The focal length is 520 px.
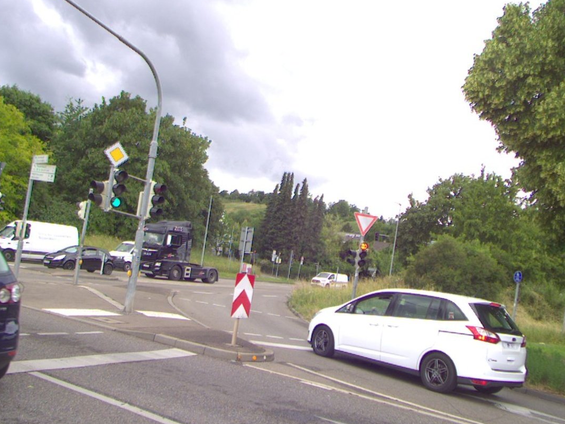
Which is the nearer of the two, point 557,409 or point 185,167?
point 557,409

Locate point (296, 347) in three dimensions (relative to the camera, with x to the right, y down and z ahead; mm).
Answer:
(302, 2916, 11479)

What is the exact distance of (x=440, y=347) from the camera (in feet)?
28.0

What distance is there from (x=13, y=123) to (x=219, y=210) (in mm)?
29281

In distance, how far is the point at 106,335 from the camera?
8893mm

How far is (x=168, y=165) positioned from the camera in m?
60.8

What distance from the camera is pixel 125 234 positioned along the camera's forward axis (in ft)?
183

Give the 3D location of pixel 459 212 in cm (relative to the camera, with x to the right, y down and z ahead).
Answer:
(1243, 12, 3705)

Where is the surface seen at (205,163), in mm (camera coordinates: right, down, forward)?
(-9648, -5788, 65991)

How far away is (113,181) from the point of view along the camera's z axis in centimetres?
5636

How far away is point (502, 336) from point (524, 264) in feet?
86.0

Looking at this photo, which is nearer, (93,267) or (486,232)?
(93,267)

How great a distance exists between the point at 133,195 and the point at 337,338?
4820cm

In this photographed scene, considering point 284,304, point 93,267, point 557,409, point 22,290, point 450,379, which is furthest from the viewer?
point 93,267

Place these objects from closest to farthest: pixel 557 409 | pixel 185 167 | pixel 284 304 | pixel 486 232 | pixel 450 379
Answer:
pixel 450 379
pixel 557 409
pixel 284 304
pixel 486 232
pixel 185 167

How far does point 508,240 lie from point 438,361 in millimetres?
27668

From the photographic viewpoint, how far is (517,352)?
27.9ft

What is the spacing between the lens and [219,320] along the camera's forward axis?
14.4 metres

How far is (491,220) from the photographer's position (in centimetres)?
3386

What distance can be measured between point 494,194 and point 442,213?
839 cm

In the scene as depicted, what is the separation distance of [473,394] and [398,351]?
1458mm

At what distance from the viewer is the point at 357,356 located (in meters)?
9.66

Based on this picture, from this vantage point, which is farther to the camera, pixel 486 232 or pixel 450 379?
pixel 486 232
